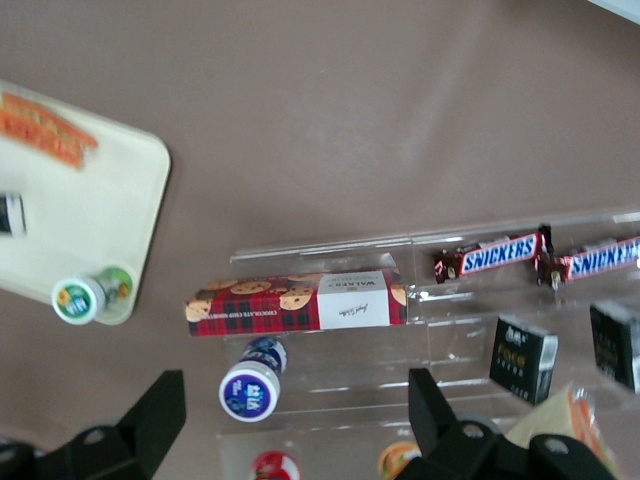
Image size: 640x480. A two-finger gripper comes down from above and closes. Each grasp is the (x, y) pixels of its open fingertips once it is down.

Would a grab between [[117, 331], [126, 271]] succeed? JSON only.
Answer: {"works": false, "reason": "slips"}

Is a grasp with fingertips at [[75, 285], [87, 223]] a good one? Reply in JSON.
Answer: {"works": false, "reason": "finger_hits_object"}

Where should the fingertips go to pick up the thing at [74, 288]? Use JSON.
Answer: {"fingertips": [[92, 260], [93, 327]]}

